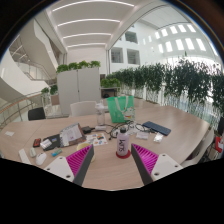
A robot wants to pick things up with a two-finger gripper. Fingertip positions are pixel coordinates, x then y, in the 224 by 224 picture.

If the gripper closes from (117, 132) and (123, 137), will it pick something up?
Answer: No

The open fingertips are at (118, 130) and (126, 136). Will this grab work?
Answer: Yes

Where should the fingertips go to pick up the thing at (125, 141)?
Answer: [[115, 134], [130, 133]]

